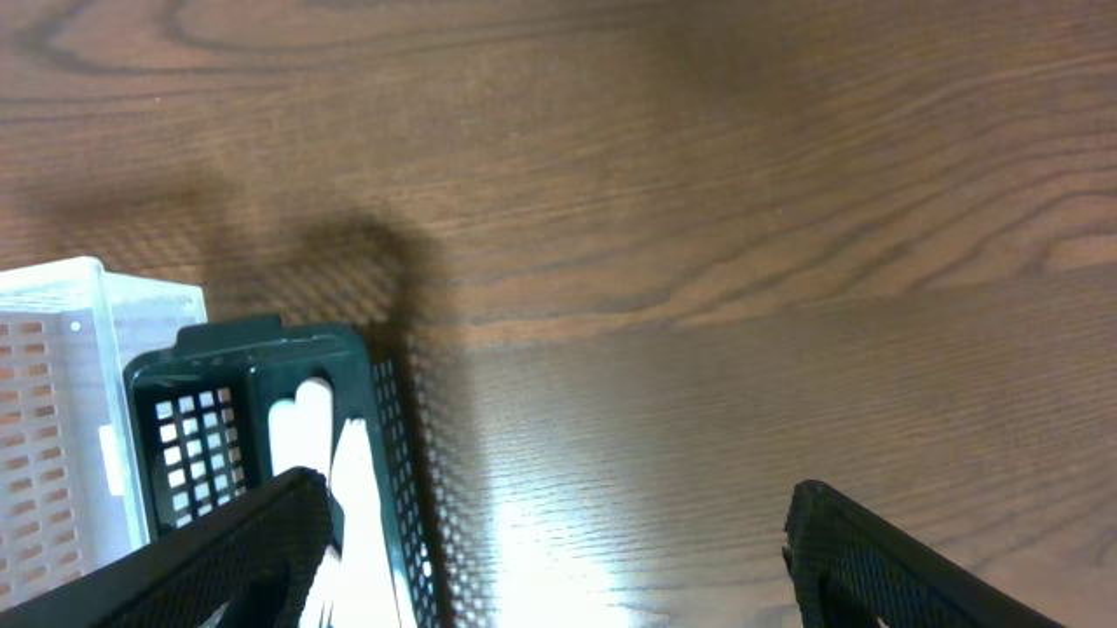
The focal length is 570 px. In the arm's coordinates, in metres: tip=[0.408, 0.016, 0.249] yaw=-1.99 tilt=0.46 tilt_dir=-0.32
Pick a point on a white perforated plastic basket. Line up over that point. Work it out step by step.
White perforated plastic basket: at (63, 511)
Going straight down, the gripper lands at: (576, 378)
Offset right in the image ≈ -0.324 m
Offset up in the image ≈ -0.086 m
Image right, in the arm's axes = (cos(yaw), sin(yaw)) = (cos(-1.99), sin(-1.99)) = (-0.407, -0.913)
Image up, in the arm's axes = (-sin(yaw), cos(yaw)) = (0.913, -0.407)
Move = offset right · image right + offset up · image up = -0.324 · (-0.407, -0.913) + (-0.086) · (0.913, -0.407) = (0.053, 0.331) m
Target = tip + move = (0.408, 0.016) + (0.053, 0.331) = (0.461, 0.347) m
Distance to move = √(0.053² + 0.331²) = 0.335 m
Lined up to begin with (within 0.02 m)? 0.335 ≥ 0.02, so no
